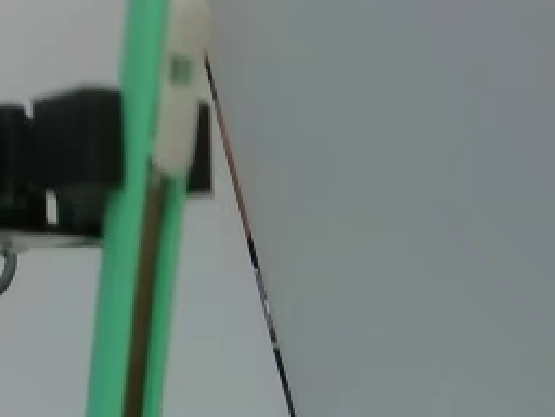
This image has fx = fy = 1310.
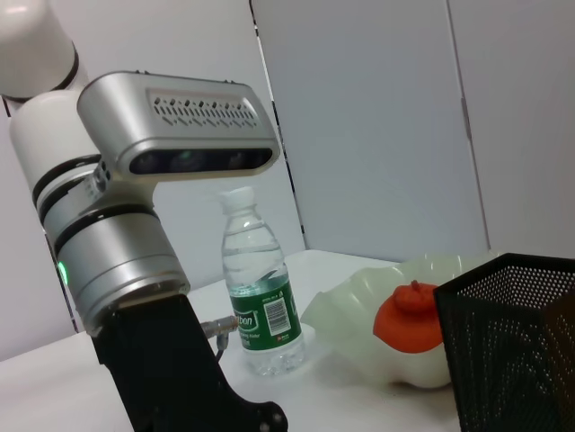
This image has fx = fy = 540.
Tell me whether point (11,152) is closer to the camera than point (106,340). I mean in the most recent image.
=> No
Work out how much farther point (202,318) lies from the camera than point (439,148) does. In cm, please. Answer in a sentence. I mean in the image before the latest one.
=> I'd say 17.9 centimetres.
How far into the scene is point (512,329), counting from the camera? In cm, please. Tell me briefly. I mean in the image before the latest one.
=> 73.6 centimetres or so.
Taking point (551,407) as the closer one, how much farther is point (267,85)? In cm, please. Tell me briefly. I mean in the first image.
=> Close to 18.2 centimetres.
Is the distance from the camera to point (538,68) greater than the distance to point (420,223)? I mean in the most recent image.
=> No
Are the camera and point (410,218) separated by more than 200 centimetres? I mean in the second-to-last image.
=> No
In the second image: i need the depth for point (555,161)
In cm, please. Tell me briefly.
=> Close to 53.8 centimetres.
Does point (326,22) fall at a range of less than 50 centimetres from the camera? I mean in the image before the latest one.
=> No
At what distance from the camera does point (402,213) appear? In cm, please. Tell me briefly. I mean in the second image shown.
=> Roughly 75.2 centimetres.
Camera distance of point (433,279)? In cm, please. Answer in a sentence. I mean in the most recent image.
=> Its depth is about 56.7 centimetres.
